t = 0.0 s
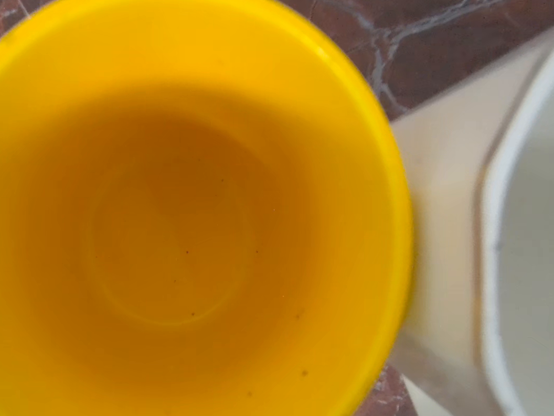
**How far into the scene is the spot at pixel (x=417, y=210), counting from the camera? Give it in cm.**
7.2 cm

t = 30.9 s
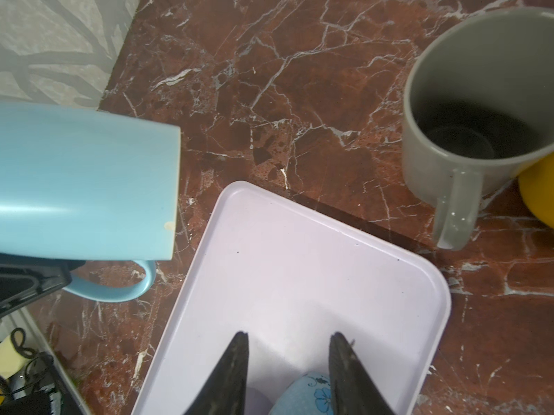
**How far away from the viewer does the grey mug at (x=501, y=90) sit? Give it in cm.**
15.4 cm

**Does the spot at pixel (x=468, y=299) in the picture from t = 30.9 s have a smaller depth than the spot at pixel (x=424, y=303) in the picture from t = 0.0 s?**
no

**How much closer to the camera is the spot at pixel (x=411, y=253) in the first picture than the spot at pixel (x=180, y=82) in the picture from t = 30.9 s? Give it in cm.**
34.9 cm

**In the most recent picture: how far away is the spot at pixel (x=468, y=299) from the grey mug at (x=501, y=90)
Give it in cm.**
15.2 cm

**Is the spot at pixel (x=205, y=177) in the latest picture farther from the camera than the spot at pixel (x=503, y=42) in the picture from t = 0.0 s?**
yes

